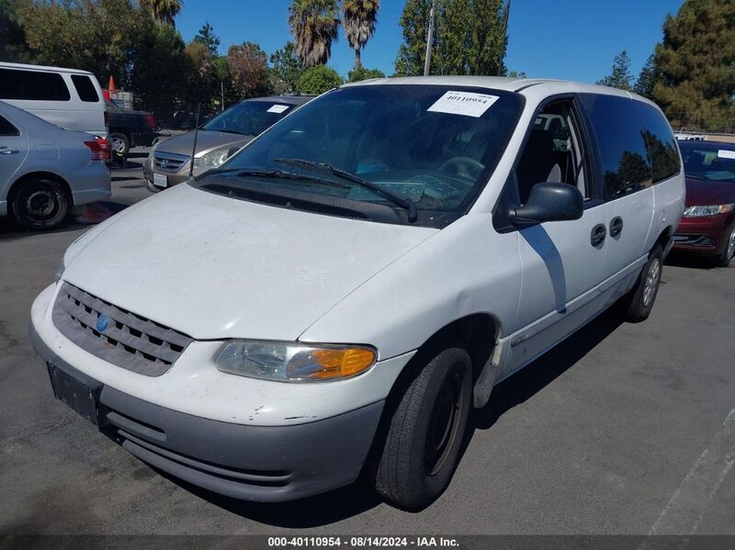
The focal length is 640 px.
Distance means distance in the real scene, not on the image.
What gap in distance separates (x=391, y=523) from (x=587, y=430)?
4.95ft

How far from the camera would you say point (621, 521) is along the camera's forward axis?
9.39 feet

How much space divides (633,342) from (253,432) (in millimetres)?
3971

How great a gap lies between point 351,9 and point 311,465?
4026cm

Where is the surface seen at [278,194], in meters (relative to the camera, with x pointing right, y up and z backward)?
(-0.43, 0.40, -3.14)

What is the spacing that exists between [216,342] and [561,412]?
2414 millimetres

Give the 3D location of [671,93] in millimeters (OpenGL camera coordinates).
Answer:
(19159, 11478, -40500)

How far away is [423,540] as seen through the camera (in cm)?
264

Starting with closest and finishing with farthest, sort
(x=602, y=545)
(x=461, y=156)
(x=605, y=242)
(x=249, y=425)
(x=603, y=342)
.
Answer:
(x=249, y=425) < (x=602, y=545) < (x=461, y=156) < (x=605, y=242) < (x=603, y=342)

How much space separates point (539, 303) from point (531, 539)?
3.77ft

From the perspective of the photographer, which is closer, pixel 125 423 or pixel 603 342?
pixel 125 423

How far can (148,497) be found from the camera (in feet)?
9.21

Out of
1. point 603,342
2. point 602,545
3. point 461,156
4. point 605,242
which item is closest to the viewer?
point 602,545

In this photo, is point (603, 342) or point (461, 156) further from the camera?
point (603, 342)

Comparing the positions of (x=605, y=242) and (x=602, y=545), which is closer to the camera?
(x=602, y=545)

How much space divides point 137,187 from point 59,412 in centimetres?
913

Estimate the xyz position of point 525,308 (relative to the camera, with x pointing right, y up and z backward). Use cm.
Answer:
(78, -16, -317)

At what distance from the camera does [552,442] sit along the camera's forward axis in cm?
352

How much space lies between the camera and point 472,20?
2461 cm

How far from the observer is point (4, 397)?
3.59m

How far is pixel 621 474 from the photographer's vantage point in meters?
3.25

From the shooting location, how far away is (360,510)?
111 inches

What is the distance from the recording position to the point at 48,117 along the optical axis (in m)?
11.6
